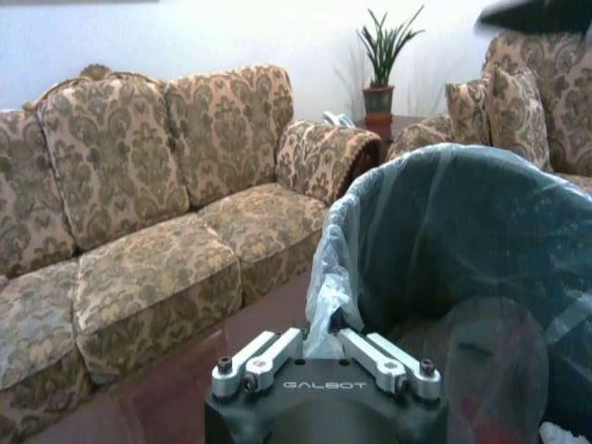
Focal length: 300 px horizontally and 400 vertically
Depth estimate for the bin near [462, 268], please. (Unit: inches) Roughly 11.5in
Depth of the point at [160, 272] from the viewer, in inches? Roughly 44.7in
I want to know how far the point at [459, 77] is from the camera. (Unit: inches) Roughly 109.9in
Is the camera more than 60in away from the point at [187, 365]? No
